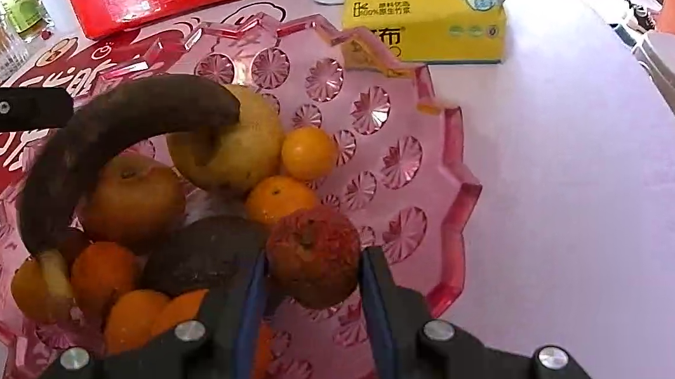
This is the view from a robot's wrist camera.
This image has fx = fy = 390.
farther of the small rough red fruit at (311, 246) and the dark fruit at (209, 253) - The dark fruit.
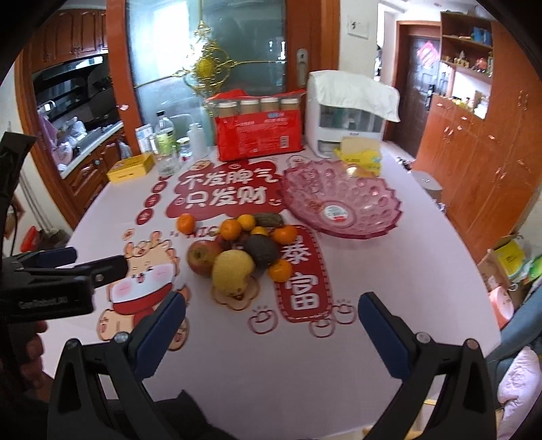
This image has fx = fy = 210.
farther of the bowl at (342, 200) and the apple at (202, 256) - The bowl.
